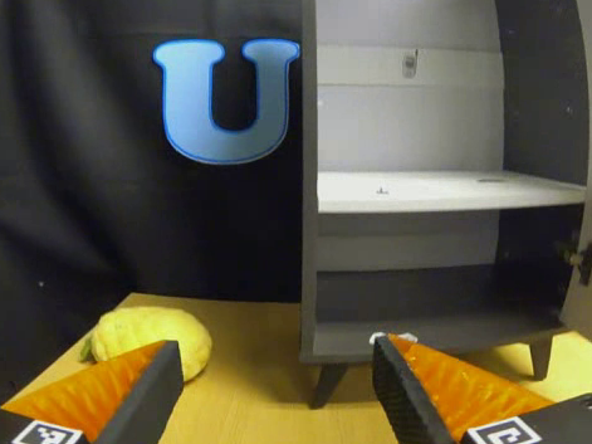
[request] Does point column 165, row 72 fall at a range of less than 1800 mm from the camera?
[reply] Yes
[request] Identify the one closer to the camera: point column 211, row 32 or point column 459, row 39.
[reply] Point column 459, row 39
[request] Please report the distance between the lens and point column 392, row 264. No need to be exact.
[reply] 688 mm
[request] Measure the straight-line distance from point column 459, row 39 to point column 165, row 72. No need to be exact.
[reply] 583 mm
[request] For this image, determine the depth of point column 352, row 443. No need to be exact.
[reply] 433 mm
